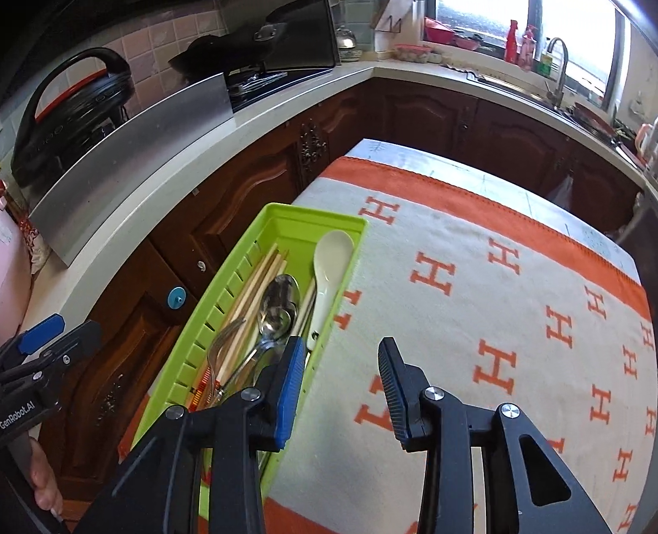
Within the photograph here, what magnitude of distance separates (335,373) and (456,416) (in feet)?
0.519

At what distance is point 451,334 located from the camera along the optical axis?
21.9 centimetres

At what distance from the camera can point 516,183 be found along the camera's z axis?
700mm

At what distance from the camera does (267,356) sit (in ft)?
0.688

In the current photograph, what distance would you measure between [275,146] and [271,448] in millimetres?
490

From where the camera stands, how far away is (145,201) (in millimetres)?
239

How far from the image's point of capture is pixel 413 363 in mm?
207

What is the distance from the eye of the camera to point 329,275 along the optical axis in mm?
253

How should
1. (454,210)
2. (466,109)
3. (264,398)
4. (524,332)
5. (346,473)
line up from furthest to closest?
(466,109) → (454,210) → (524,332) → (346,473) → (264,398)

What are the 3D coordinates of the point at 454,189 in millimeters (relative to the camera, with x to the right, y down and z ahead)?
(192, -123, 353)

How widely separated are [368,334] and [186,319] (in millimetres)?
318

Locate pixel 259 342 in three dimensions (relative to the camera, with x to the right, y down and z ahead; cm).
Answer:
(-6.2, 6.6, 21.8)

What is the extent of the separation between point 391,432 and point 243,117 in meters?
0.469

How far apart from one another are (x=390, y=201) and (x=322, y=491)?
0.342 meters

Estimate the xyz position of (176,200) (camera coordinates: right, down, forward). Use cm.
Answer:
(-19.5, -8.7, 28.1)

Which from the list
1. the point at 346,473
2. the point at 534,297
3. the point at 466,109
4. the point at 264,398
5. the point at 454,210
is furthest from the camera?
the point at 466,109

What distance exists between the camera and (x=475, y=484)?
0.130 m

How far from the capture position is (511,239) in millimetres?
288

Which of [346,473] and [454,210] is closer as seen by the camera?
[346,473]

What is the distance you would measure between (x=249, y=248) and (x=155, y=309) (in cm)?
20.2

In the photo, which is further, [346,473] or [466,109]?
[466,109]

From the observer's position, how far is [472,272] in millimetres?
260

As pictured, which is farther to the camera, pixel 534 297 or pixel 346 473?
pixel 534 297
